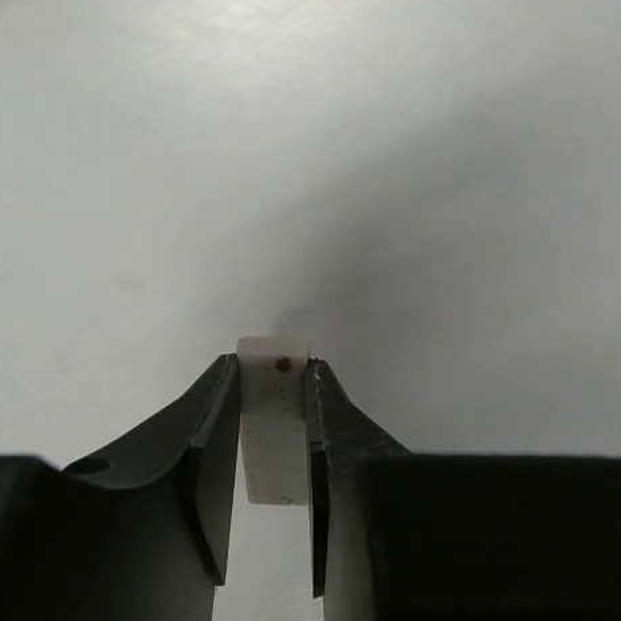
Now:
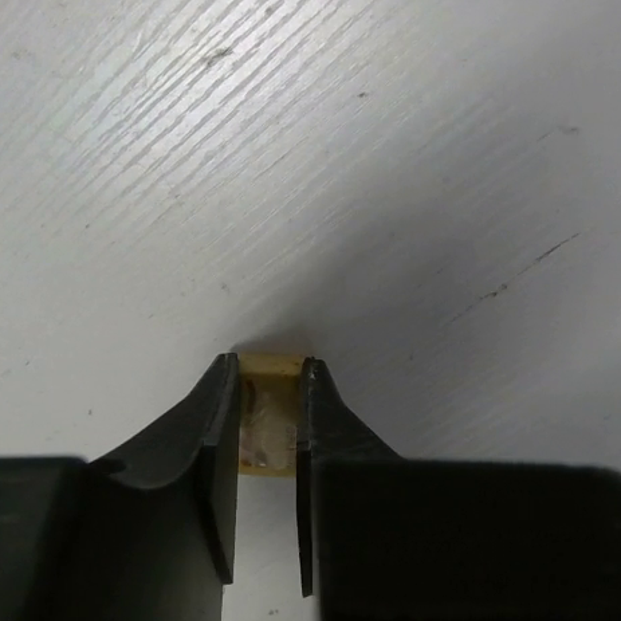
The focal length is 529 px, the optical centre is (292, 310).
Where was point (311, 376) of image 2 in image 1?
on the gripper
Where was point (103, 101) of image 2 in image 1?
out of view
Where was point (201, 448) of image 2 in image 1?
on the gripper
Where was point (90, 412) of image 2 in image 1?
[617, 45]
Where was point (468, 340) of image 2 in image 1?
out of view
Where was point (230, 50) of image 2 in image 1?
out of view
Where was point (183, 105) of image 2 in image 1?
out of view
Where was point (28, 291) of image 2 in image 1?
out of view
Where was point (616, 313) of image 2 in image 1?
out of view
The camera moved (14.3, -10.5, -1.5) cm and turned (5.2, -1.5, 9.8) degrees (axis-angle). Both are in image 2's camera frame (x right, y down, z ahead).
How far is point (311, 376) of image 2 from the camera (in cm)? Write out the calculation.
Match in image 1: it moves with the camera, so can't triangulate
Depth by eye: about 12.6 cm
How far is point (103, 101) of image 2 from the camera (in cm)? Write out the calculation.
Match in image 1: out of view, so can't triangulate
Depth by eye: about 13.3 cm
